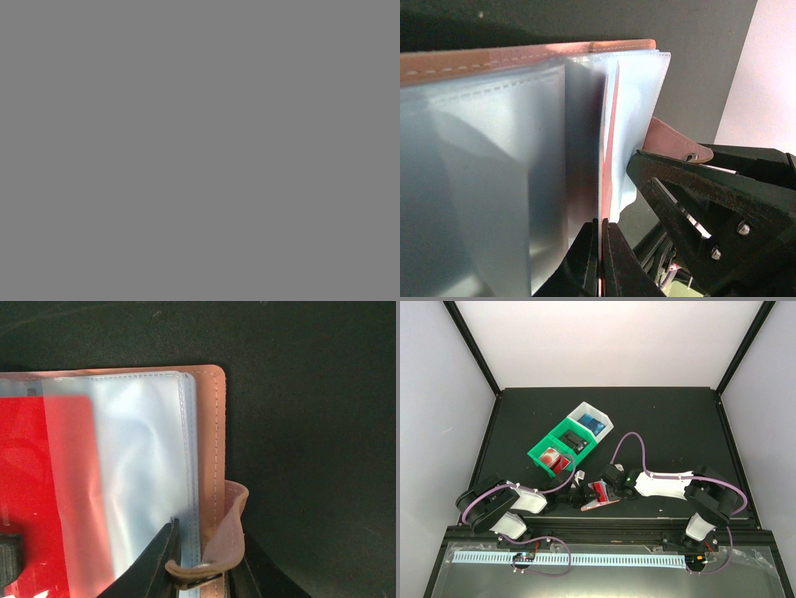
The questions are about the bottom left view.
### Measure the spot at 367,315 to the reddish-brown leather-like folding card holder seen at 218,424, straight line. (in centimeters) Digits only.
6.4

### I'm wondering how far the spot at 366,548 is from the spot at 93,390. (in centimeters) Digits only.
12.1

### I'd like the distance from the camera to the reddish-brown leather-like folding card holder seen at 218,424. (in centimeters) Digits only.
9.0

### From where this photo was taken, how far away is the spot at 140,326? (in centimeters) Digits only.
9.2

